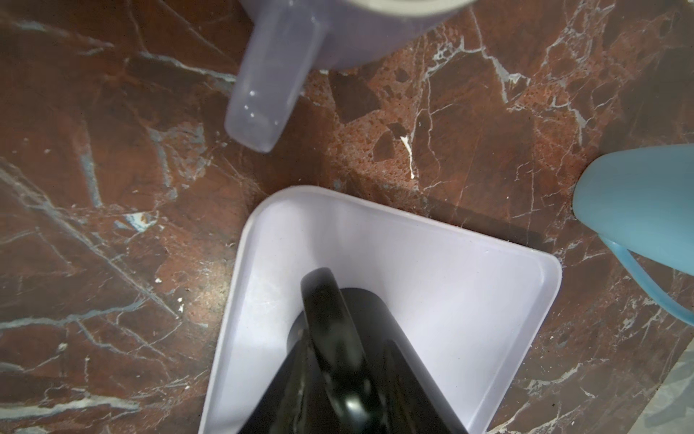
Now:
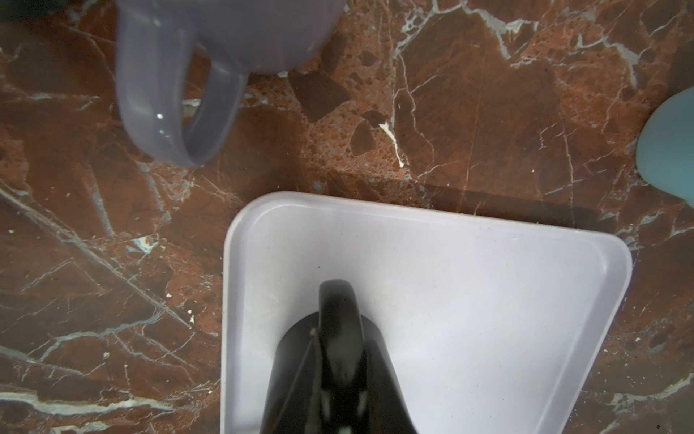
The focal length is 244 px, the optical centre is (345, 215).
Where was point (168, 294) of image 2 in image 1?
[158, 279]
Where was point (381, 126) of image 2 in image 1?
[402, 138]
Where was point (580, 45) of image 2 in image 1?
[553, 104]
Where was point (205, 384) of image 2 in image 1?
[183, 379]
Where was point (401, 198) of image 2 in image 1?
[407, 206]
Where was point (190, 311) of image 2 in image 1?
[180, 300]
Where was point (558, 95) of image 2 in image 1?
[534, 140]
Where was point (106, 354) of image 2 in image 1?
[63, 345]
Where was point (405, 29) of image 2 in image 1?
[435, 58]
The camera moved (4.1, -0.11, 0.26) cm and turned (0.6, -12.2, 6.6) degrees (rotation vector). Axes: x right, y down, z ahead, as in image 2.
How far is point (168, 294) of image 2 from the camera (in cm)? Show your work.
In image 1: (158, 279)
Lens distortion: small
With the camera's turn undone = (158, 279) rotated by (-0.6, 12.2, -6.6) degrees = (237, 290)
Shift in x = 237 − 168 = 69 px
Pixels from centre = 237 − 345 = -108 px
Depth = (focal length × move right − pixels from centre × move ahead) ÷ shift = (244 × 4.1 − (-108) × 0.26) ÷ 69 = (1000.4 − (-28.08)) ÷ 69 = 1028.48 ÷ 69 = 14.9 cm
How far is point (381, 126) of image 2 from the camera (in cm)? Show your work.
In image 1: (402, 138)
Lens distortion: small
With the camera's turn undone = (402, 138) rotated by (-0.6, 12.2, -6.6) degrees = (450, 126)
Shift in x = 450 − 381 = 69 px
Pixels from centre = 450 − 345 = 105 px
Depth = (focal length × move right − pixels from centre × move ahead) ÷ shift = (244 × 4.1 − 105 × 0.26) ÷ 69 = (1000.4 − 27.3) ÷ 69 = 973.1 ÷ 69 = 14.1 cm
